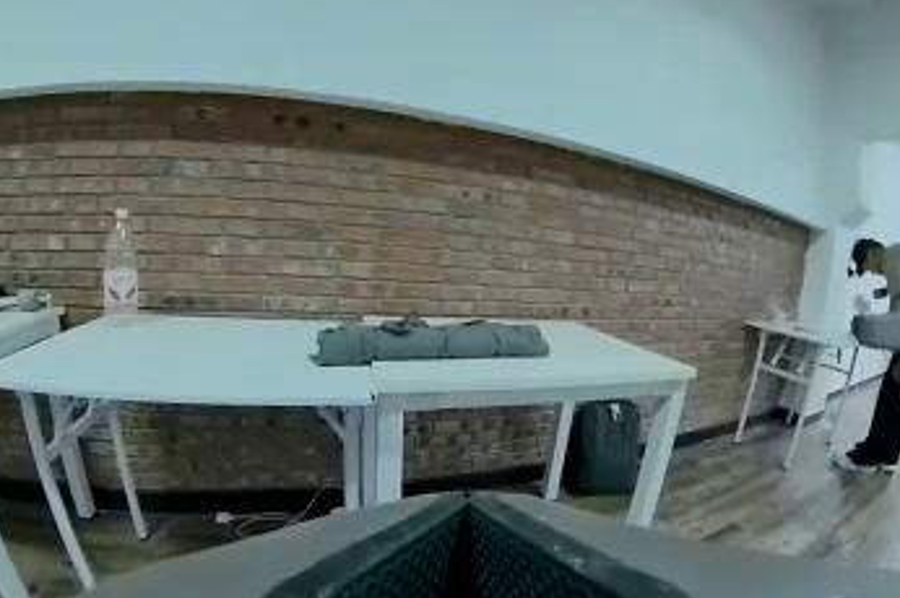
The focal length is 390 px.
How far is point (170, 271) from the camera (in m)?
1.061
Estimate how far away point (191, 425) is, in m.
1.136
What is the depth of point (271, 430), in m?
1.235
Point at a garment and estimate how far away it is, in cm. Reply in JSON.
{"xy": [430, 339], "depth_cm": 83.8}
